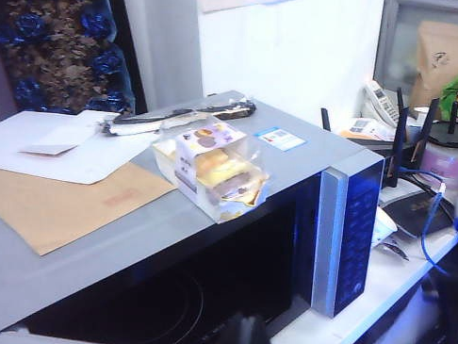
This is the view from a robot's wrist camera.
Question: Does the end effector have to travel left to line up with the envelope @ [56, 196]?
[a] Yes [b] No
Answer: a

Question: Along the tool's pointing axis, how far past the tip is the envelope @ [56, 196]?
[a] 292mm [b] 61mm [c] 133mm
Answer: a

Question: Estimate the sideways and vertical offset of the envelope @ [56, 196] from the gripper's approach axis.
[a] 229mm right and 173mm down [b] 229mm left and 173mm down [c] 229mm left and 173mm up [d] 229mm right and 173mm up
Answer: b

